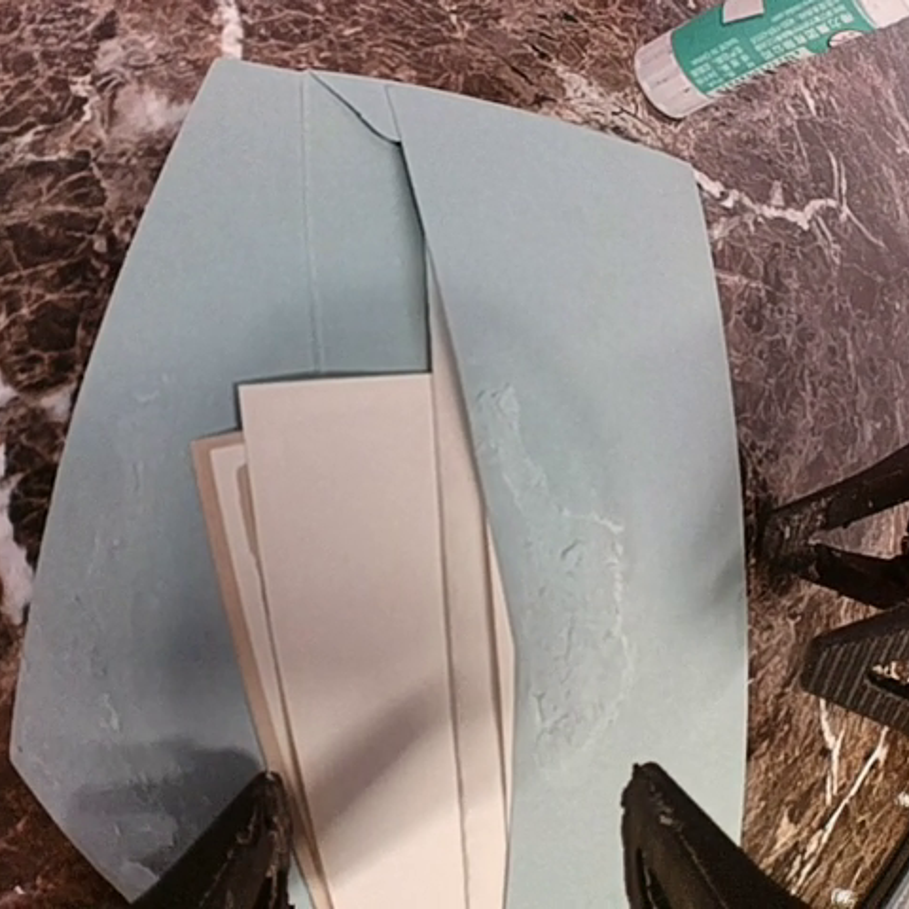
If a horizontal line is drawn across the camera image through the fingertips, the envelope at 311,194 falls above it.
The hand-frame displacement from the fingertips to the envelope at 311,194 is 26 mm left, 86 mm up and 51 mm forward.
